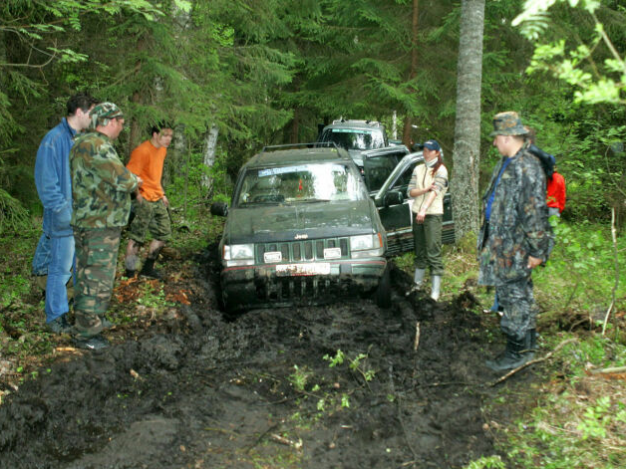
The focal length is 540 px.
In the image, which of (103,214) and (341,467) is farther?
(103,214)

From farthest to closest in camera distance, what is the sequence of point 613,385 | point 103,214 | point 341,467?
point 103,214, point 613,385, point 341,467

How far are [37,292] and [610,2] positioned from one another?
41.5 ft

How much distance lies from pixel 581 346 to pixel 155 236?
5.52 m

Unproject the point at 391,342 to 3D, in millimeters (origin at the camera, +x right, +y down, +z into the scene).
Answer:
(785, 1073, 5394)

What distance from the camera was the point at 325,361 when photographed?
16.3ft

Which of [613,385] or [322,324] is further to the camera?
[322,324]

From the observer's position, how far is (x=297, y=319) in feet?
19.9

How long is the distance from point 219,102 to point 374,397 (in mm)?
7892

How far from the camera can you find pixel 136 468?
11.1 feet

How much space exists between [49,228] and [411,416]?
3.73m

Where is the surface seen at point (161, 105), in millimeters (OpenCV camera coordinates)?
(-2571, -2216, 9266)

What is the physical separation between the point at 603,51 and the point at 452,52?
11.6 ft

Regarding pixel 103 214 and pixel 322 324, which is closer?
pixel 103 214

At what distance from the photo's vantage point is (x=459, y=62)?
8.97m

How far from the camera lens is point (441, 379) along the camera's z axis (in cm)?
456

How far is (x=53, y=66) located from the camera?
817 centimetres

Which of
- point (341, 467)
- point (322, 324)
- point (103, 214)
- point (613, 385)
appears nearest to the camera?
point (341, 467)

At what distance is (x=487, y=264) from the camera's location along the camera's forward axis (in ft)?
15.5

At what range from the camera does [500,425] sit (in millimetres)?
3807

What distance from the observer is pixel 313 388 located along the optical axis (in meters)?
4.37

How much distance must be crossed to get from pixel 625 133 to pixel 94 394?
6.66m

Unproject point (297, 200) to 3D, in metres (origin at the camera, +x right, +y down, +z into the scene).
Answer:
(-0.19, -0.44, 6.90)
